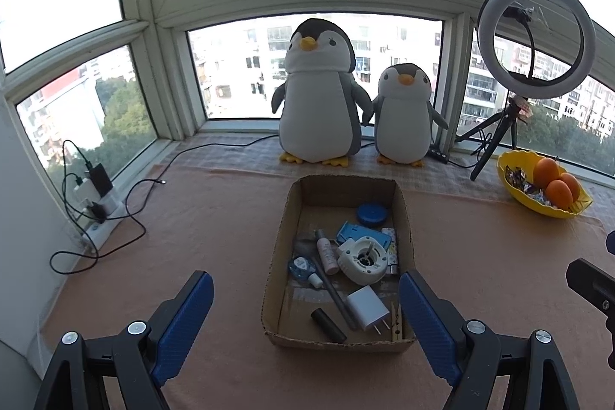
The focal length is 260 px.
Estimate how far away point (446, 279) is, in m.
0.33
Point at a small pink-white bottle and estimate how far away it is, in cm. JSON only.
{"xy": [327, 255], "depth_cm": 35.7}
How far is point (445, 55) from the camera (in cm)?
43.9
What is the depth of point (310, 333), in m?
0.29
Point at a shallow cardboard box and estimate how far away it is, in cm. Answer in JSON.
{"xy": [339, 190], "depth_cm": 43.5}
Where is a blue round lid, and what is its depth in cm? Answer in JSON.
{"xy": [372, 215], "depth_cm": 40.8}
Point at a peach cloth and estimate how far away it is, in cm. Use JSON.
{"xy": [208, 225], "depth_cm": 44.5}
